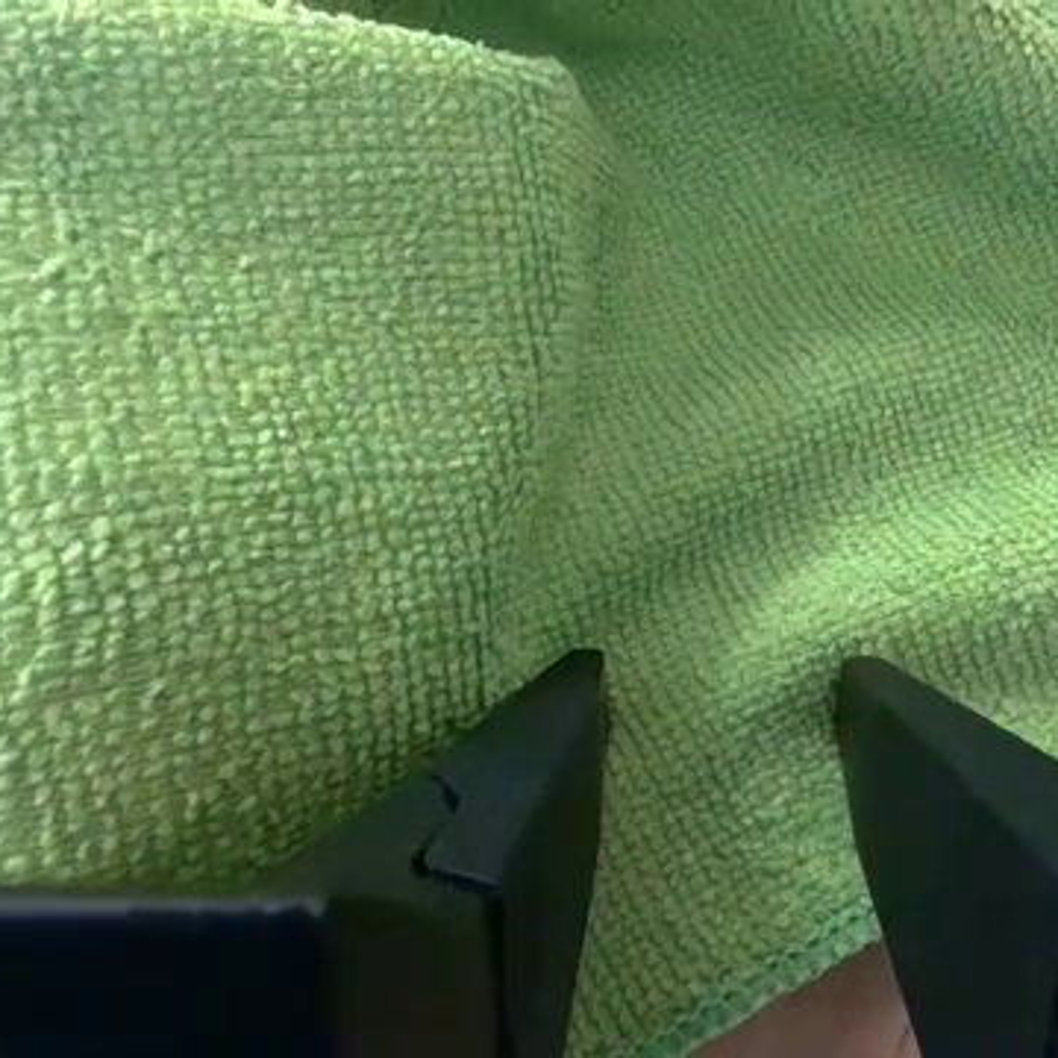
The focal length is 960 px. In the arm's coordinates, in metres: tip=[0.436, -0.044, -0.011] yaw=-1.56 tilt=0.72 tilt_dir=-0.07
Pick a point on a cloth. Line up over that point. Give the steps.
Cloth: at (715, 692)
Where the gripper would land: (732, 713)
Error right in the image ≈ -0.002 m
Error up in the image ≈ 0.002 m
Image right, in the arm's axes = (cos(yaw), sin(yaw)) = (cos(-1.56), sin(-1.56)) = (0.011, -1.000)
Image up, in the arm's axes = (-sin(yaw), cos(yaw)) = (1.000, 0.011)
Move = error right × image right + error up × image up = -0.002 × (0.011, -1.000) + 0.002 × (1.000, 0.011) = (0.002, 0.002) m
Target = tip + move = (0.436, -0.044) + (0.002, 0.002) = (0.438, -0.042) m
Distance to move = √(0.002² + 0.002²) = 0.003 m
Lined up before the move (within 0.02 m)? 0.003 < 0.02, so yes
